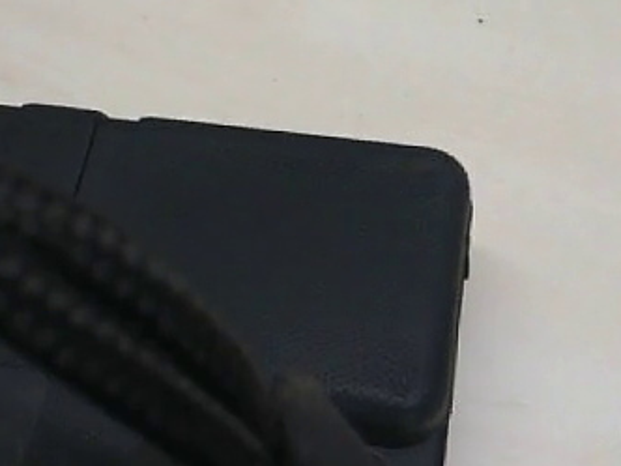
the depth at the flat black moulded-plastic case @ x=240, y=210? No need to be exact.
about 10 in
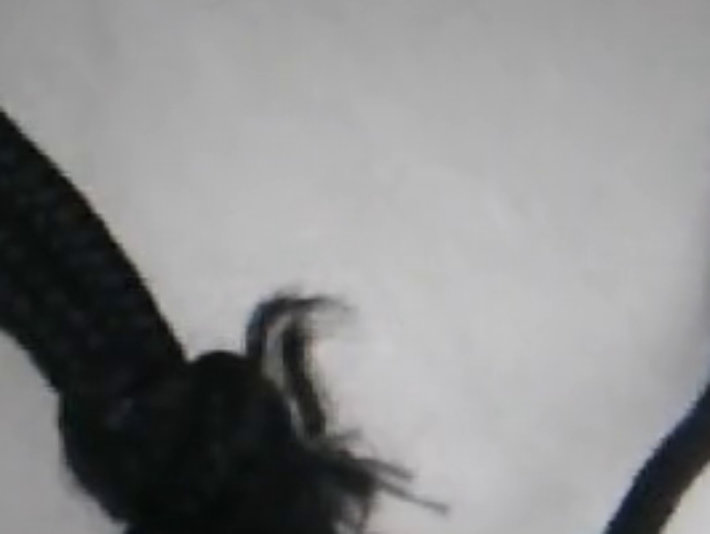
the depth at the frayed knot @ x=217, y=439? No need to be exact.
about 4 in
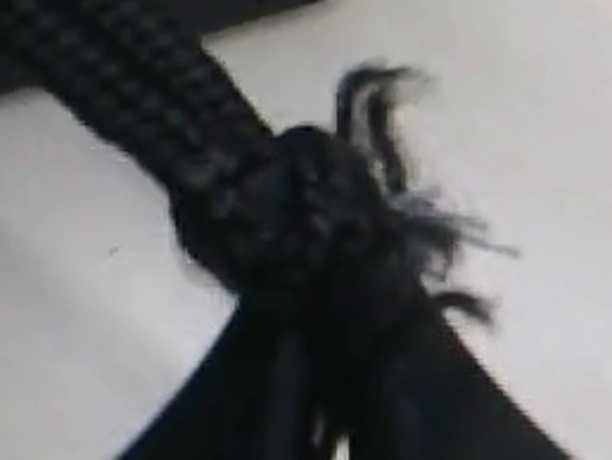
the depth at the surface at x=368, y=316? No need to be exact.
about 4 in
